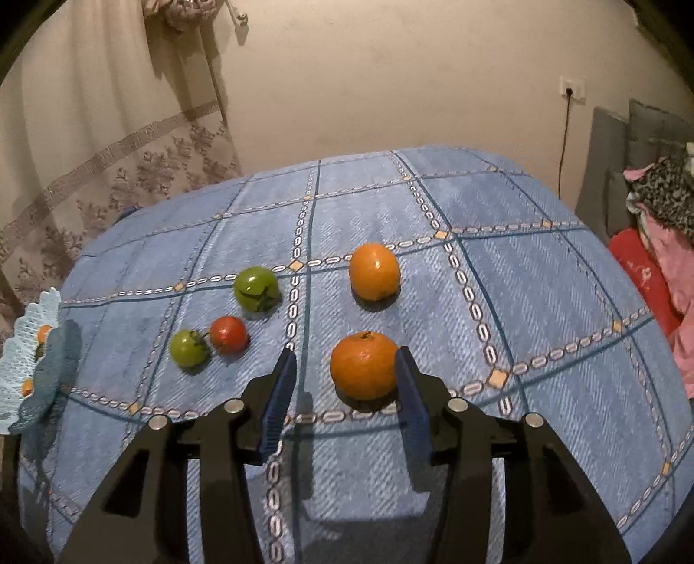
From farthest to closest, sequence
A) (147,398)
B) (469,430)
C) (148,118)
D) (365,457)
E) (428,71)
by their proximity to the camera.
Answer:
(428,71), (148,118), (147,398), (365,457), (469,430)

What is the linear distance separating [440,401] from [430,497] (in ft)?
0.211

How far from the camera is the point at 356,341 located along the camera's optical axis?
127 mm

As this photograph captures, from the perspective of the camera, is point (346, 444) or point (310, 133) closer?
point (346, 444)

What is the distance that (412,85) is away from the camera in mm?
759

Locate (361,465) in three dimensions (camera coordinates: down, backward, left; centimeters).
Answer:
(8.9, -11.2, -0.8)

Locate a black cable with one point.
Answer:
[564, 142]

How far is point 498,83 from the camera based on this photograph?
2.267 ft

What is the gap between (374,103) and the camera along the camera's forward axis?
2.688ft

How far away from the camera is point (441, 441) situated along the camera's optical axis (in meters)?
0.063

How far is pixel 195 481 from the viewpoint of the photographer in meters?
0.106

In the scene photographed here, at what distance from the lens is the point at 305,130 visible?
0.901m

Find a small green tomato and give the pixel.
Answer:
[188,348]

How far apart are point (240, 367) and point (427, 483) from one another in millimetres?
133

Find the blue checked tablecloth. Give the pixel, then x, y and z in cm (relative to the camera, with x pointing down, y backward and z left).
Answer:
[542,281], at (-0.3, -16.3, -15.1)

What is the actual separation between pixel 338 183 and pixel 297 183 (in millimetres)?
67

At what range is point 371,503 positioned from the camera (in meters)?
0.097

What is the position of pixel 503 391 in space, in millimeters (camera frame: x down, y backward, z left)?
(58, -119, -87)

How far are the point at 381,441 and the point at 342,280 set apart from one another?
0.397ft

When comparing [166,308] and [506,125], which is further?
[506,125]
